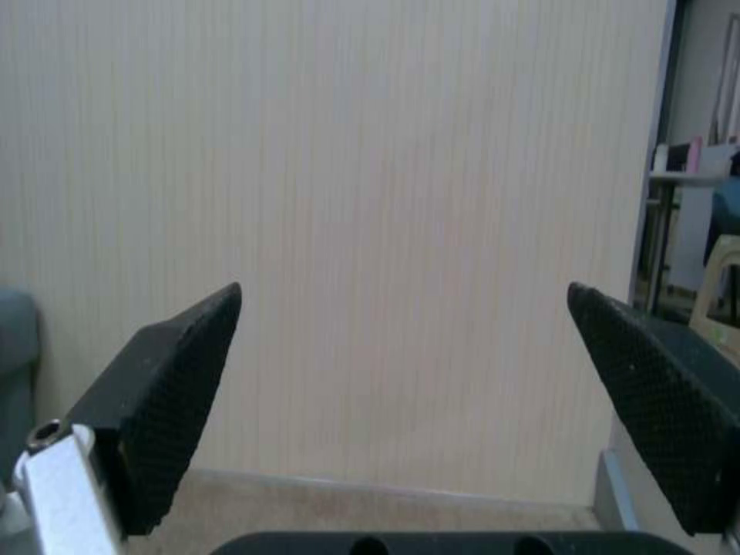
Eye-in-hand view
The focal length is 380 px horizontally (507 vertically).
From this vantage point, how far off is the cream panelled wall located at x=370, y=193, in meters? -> 0.668 m.
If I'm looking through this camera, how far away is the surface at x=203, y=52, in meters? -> 0.642 m.
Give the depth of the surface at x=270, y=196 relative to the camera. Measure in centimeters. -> 67.8 cm.
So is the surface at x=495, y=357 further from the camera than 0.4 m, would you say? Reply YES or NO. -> YES.
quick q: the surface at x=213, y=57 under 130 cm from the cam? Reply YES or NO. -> YES.
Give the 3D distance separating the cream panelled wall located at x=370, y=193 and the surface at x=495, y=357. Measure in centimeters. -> 32.5 cm.
